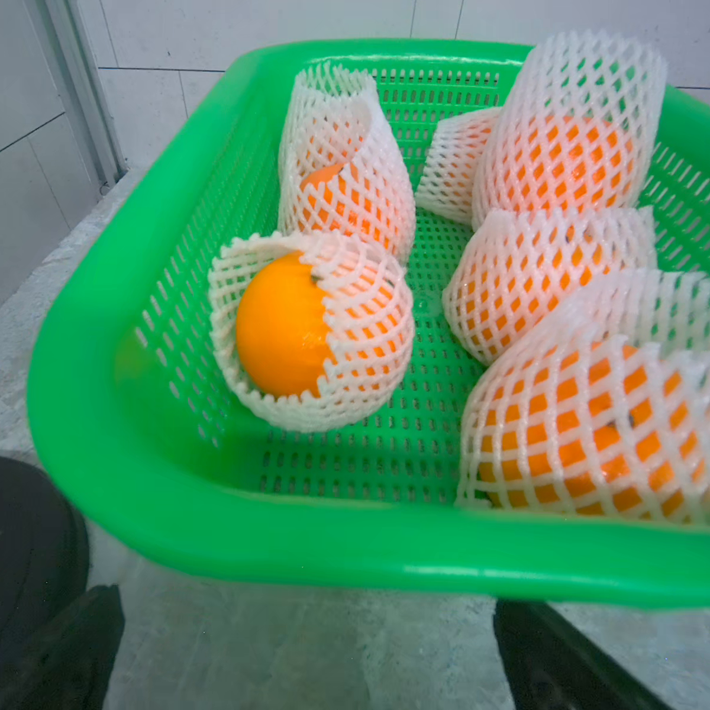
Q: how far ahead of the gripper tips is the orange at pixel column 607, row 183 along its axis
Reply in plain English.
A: The along-axis distance from the fingertips to the orange at pixel column 607, row 183 works out to 15.3 cm.
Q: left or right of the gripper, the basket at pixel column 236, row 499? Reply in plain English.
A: To grasp the basket at pixel column 236, row 499, the jaws have to slide left.
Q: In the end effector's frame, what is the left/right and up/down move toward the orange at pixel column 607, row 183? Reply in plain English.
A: In the end effector's frame, pointing the fingers straight at the orange at pixel column 607, row 183 calls for a shift of 14.7 cm right and 7.5 cm up.
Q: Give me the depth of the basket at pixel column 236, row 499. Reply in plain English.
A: The picture puts the basket at pixel column 236, row 499 at a depth of 7.4 cm.
